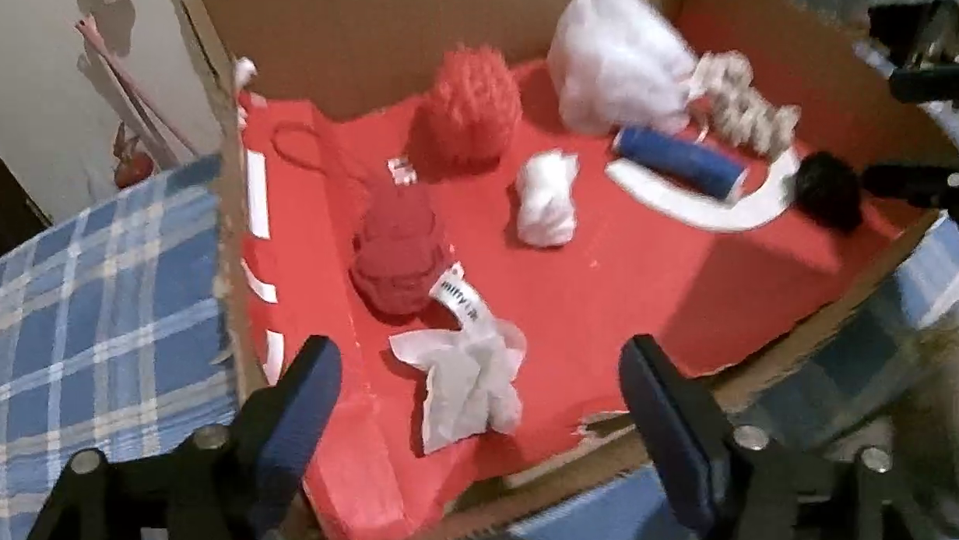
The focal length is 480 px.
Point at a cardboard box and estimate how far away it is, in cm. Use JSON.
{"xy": [354, 21], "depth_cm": 26.4}
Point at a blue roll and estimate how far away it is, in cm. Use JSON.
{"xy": [681, 165], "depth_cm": 24.2}
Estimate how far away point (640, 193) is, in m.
0.245
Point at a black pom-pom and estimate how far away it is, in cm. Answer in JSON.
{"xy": [829, 192], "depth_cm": 21.0}
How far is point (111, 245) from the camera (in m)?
0.262
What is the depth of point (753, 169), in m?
0.252
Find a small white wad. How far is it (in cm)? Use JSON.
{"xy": [546, 200], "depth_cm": 22.0}
